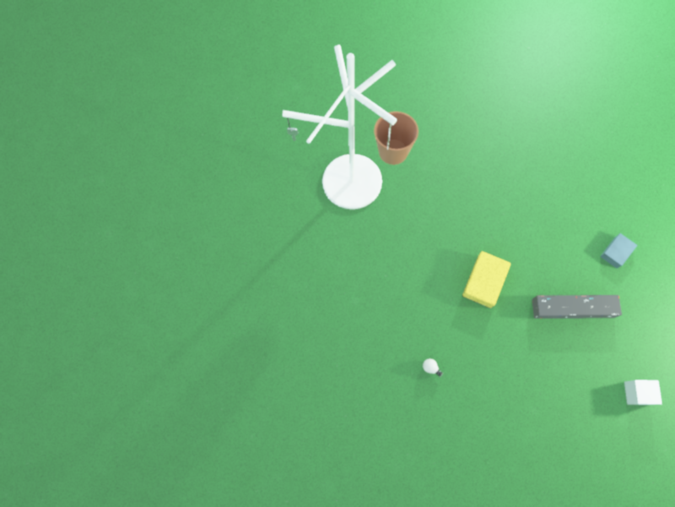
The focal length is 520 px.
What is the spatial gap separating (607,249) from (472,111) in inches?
19.30

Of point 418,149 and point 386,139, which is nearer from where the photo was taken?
point 386,139

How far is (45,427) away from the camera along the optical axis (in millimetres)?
1190

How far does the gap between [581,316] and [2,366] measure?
1.358m

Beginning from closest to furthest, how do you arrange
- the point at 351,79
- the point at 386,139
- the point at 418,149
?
1. the point at 351,79
2. the point at 386,139
3. the point at 418,149

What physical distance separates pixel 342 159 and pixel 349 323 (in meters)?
0.426

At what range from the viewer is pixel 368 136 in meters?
1.392

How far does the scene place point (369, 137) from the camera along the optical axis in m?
1.391

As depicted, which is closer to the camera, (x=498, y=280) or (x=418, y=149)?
(x=498, y=280)

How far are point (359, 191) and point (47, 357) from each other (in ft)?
2.787

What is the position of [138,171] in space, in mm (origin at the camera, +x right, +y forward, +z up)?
(-524, 1382, 215)

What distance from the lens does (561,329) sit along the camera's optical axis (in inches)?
47.98

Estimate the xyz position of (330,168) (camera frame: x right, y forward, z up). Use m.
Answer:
(-0.019, 1.351, 0.219)

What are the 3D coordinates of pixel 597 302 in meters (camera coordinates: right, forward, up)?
(0.595, 1.197, -0.111)

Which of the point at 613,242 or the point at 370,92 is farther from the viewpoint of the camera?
the point at 370,92

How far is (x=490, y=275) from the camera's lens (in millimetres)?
1225

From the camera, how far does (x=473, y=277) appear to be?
4.020 ft

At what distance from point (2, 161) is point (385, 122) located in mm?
1043

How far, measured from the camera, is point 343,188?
52.47 inches

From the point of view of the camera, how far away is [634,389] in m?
1.133

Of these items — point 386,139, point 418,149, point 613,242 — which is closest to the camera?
point 386,139

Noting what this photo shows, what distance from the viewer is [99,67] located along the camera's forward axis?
148.9cm

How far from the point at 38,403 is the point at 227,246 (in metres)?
0.560
